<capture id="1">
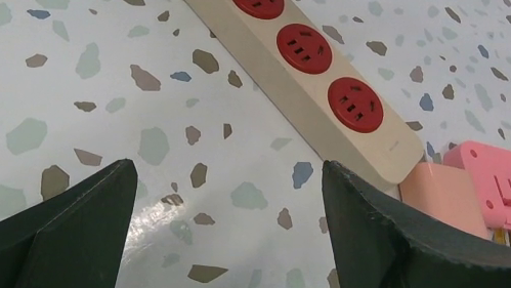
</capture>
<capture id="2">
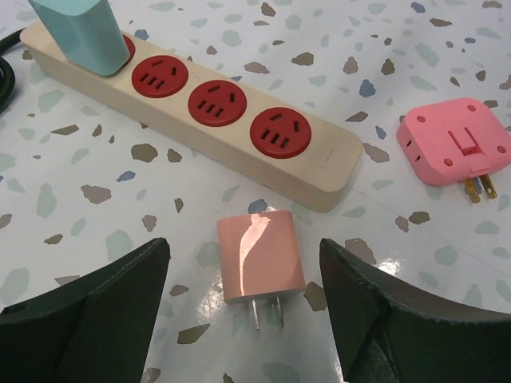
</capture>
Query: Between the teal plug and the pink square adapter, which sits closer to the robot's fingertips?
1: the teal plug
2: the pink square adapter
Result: 2
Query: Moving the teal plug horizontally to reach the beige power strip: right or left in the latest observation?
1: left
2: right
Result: 2
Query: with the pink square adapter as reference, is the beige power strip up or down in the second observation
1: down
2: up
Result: 2
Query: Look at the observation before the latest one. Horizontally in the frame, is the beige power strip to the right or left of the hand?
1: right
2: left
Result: 1
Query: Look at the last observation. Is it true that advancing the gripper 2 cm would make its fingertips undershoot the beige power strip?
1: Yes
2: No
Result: 1
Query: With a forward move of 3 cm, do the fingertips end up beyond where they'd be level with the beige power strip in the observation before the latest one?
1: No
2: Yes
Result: 1
